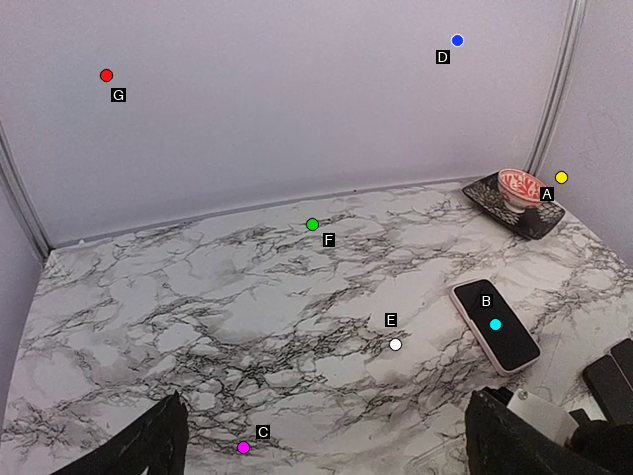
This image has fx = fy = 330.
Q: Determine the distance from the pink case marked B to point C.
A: Straight line: 339 mm.
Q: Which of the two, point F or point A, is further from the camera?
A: I'd go with point A.
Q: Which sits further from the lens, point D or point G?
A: Point D is deeper.
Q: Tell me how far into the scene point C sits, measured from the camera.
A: Somewhere near 284 mm.
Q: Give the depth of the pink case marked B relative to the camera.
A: 393 mm, roughly.
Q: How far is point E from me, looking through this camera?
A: Around 386 mm.
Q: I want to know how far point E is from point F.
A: About 258 mm, straight-line.
